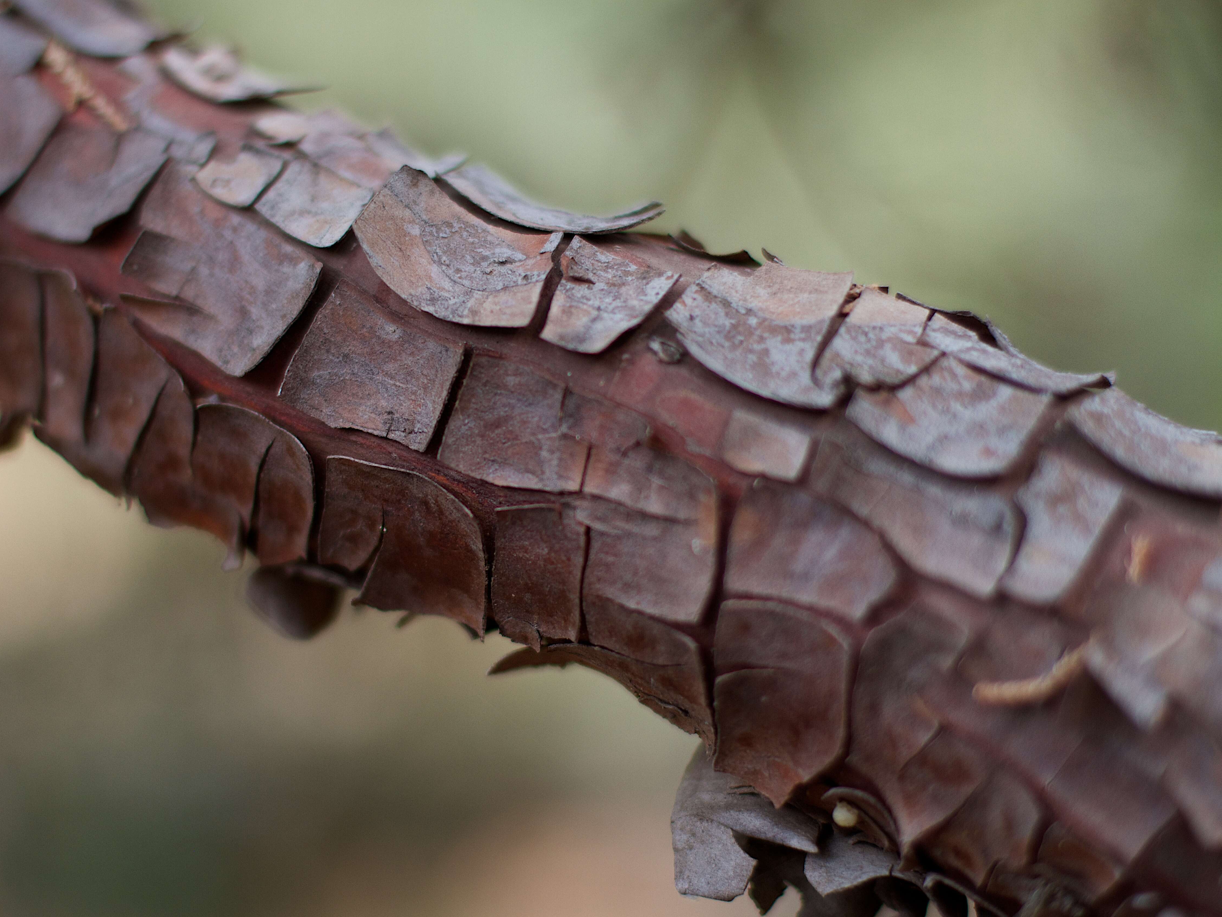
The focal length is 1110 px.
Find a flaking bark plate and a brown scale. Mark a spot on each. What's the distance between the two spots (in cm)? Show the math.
Flaking bark plate: pixel (537, 214), depth ≈ 8.6 cm
Brown scale: pixel (215, 273), depth ≈ 8.2 cm
Gap across the image ≈ 2.4 cm
Depth gap = 8.6 - 8.2 = 0.4 cm
Straight-line distance = √(gap across the image² + depth gap²) = √(2.4² + 0.4²) = 2.4 cm
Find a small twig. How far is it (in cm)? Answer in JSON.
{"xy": [1032, 686], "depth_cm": 6.4}
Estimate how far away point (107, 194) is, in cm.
8.7
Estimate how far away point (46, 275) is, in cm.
8.8
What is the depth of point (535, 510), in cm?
7.4
